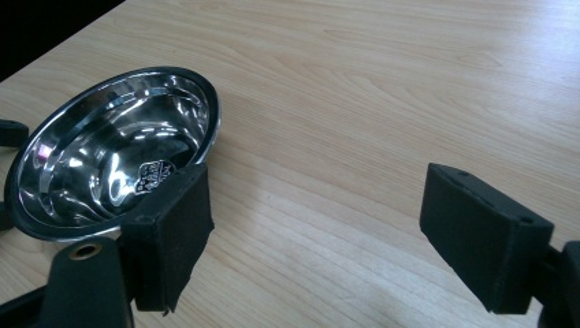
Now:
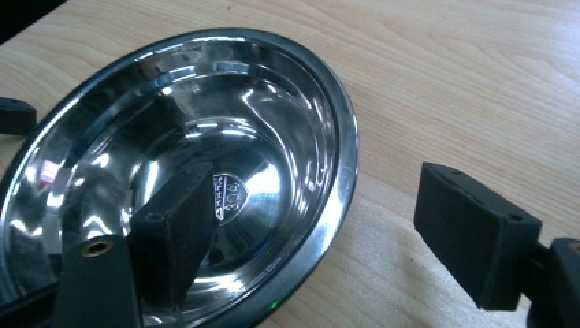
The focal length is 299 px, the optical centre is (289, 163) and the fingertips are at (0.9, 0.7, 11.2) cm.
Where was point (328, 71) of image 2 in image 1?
[212, 89]
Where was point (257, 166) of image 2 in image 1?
[182, 153]
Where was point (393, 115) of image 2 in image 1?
[271, 116]
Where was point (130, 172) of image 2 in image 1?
[95, 161]
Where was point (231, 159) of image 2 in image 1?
[166, 150]
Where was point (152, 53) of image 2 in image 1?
[108, 85]
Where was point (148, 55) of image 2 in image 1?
[105, 86]
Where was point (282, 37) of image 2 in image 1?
[190, 71]
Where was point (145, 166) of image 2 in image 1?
[108, 156]
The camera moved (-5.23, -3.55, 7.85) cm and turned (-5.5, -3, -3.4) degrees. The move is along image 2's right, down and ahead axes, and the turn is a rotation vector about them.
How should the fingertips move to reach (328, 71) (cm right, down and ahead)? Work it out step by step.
Same point in image 1: (212, 89)
Lens distortion: small
Corrected for the turn = (212, 89) rotated by (5.5, 3, 3.4) degrees = (232, 55)
Parallax in x = 232 - 328 = -96 px
Pixels from centre = 232 - 289 = -57 px
Depth = (focal length * move right - pixels from centre * move ahead) / parallax = (299 * (-5.23) - (-57) * 7.85) / (-96) = (-1563.77 - (-447.45)) / (-96) = -1116.32 / (-96) = 11.6 cm
Right of the camera = (x - centre x) * depth / focal length = (328 - 289) * 11.6 / 299 = 1.5 cm
Down from the camera = (y - centre y) * depth / focal length = (71 - 163) * 11.6 / 299 = -3.6 cm
From the fingertips = (right, down, depth) - fingertips = (1.5, -3.6, 11.6) - (0.9, 0.7, 11.2) = (0.6, -4.3, 0.4) cm
Is that point where the fingertips would close? no
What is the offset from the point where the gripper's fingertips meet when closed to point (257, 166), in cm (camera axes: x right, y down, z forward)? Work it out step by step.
Same point in image 1: (182, 153)
Lens distortion: small
Corrected for the turn = (182, 153) rotated by (5.5, 3, 3.4) degrees = (200, 119)
Parallax in x = 200 - 257 = -57 px
Pixels from centre = 200 - 289 = -89 px
Depth = (focal length * move right - pixels from centre * move ahead) / parallax = (299 * (-5.23) - (-89) * 7.85) / (-57) = (-1563.77 - (-698.65)) / (-57) = -865.12 / (-57) = 15.2 cm
Right of the camera = (x - centre x) * depth / focal length = (257 - 289) * 15.2 / 299 = -1.6 cm
Down from the camera = (y - centre y) * depth / focal length = (166 - 163) * 15.2 / 299 = 0.2 cm
From the fingertips = (right, down, depth) - fingertips = (-1.6, 0.2, 15.2) - (0.9, 0.7, 11.2) = (-2.5, -0.5, 4.0) cm
Is that point where the fingertips would close? no
